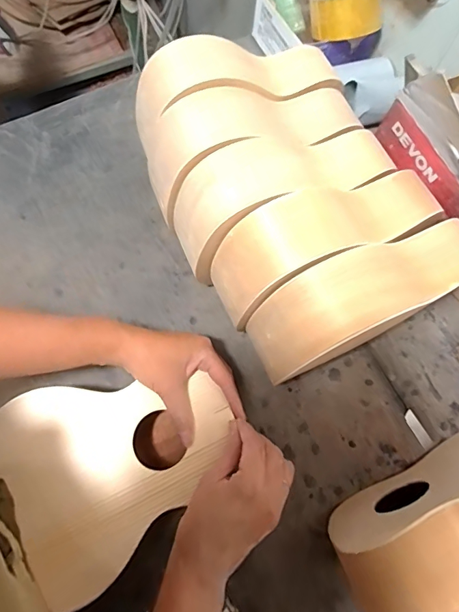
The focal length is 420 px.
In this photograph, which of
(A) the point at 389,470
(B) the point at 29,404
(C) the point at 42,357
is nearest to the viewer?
(C) the point at 42,357

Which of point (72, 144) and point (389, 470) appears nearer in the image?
point (389, 470)

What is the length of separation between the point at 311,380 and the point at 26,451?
12.85 inches

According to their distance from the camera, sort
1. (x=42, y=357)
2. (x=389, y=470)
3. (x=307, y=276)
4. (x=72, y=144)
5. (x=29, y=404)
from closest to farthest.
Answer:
(x=307, y=276) → (x=42, y=357) → (x=29, y=404) → (x=389, y=470) → (x=72, y=144)

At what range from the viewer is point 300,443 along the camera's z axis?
52.4cm

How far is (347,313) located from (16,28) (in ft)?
5.91

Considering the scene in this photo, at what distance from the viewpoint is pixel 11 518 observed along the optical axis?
42.5 centimetres

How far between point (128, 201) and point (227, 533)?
44.3 centimetres

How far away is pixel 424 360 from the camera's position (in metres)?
0.56

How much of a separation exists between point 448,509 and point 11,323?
1.345 ft

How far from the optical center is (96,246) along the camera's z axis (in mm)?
595

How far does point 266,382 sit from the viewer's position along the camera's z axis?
0.54 meters

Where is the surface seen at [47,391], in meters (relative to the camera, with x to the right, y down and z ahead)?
(-0.197, 0.088, 0.471)

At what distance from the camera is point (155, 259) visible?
1.942 feet

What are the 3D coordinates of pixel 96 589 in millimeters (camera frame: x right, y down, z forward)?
(-126, 263, 435)

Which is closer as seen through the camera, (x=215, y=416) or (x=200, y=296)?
(x=215, y=416)

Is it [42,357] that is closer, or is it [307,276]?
[307,276]

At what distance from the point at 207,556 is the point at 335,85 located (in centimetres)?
51.8

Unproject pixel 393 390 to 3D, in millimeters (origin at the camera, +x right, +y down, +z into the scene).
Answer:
(206, 102, 544)

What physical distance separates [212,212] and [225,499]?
0.862 feet

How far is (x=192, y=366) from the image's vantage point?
0.47 metres

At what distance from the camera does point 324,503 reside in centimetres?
51.7

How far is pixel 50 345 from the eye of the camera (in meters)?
0.41
